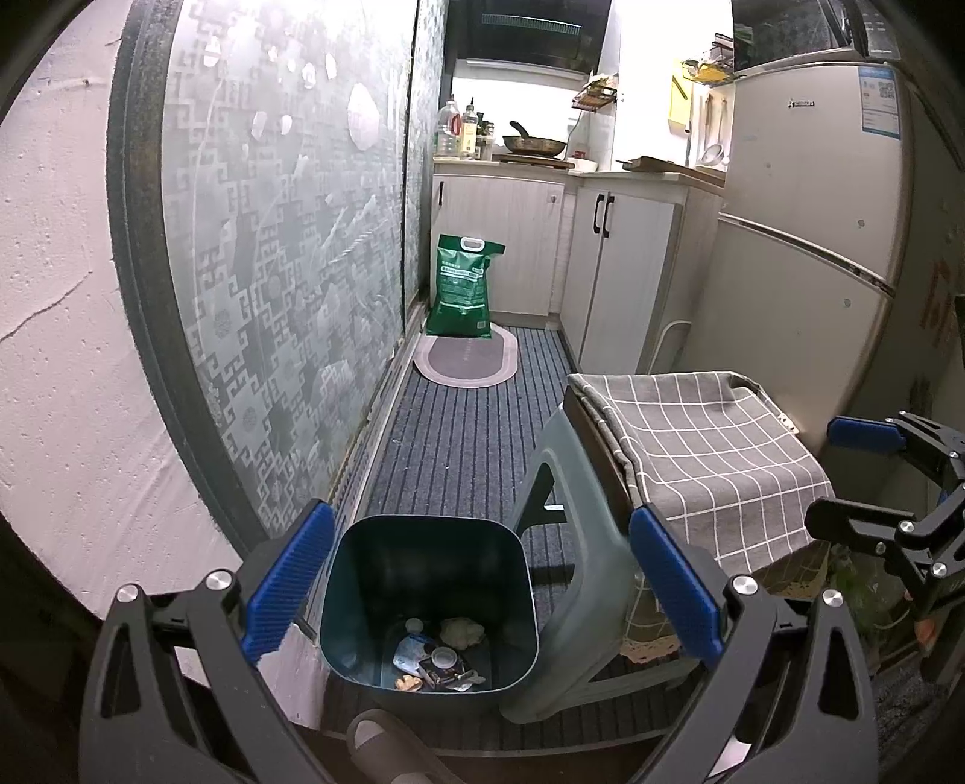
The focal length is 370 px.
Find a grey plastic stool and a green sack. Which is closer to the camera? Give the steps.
Grey plastic stool: pixel (581, 638), depth ≈ 28.7 cm
Green sack: pixel (460, 311), depth ≈ 146.1 cm
Comparison: 28.7 < 146.1
Closer to the camera: grey plastic stool
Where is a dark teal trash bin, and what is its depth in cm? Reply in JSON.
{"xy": [397, 567], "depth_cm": 48.1}
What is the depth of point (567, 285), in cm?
147.1
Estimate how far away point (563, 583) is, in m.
0.650
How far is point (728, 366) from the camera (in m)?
0.520
